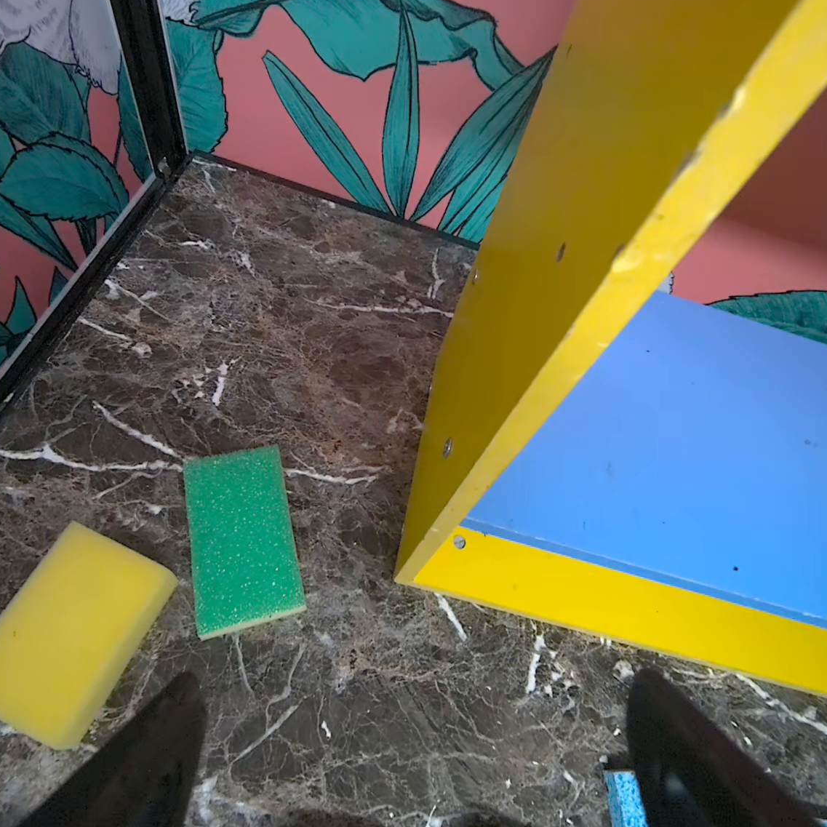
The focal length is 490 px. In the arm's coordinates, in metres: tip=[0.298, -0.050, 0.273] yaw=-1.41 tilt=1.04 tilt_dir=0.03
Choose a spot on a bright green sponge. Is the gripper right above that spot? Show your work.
Bright green sponge: pixel (244, 542)
Where the gripper would land: (316, 734)
Gap right in the image ≈ -0.060 m
Gap up in the image ≈ 0.106 m
Image right, in the arm's axes = (cos(yaw), sin(yaw)) = (cos(-1.41), sin(-1.41)) = (0.160, -0.987)
Image up, in the arm's axes = (-sin(yaw), cos(yaw)) = (0.987, 0.160)
Move = gap right × image right + gap up × image up = -0.060 × (0.160, -0.987) + 0.106 × (0.987, 0.160) = (0.095, 0.076) m
Goal = tip + move = (0.298, -0.050) + (0.095, 0.076) = (0.393, 0.026) m
Length of the move = √(0.095² + 0.076²) = 0.122 m
Lined up (within 0.02 m)? 0.122 ≥ 0.02, so no
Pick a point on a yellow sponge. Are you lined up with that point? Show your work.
Yellow sponge: pixel (64, 637)
Where the gripper would land: (316, 734)
Gap right in the image ≈ -0.151 m
Gap up in the image ≈ 0.046 m
Image right, in the arm's axes = (cos(yaw), sin(yaw)) = (cos(-1.41), sin(-1.41)) = (0.160, -0.987)
Image up, in the arm's axes = (-sin(yaw), cos(yaw)) = (0.987, 0.160)
Move = gap right × image right + gap up × image up = -0.151 × (0.160, -0.987) + 0.046 × (0.987, 0.160) = (0.021, 0.156) m
Goal = tip + move = (0.298, -0.050) + (0.021, 0.156) = (0.319, 0.106) m
Length of the move = √(0.021² + 0.156²) = 0.157 m
Lined up (within 0.02 m)? 0.157 ≥ 0.02, so no
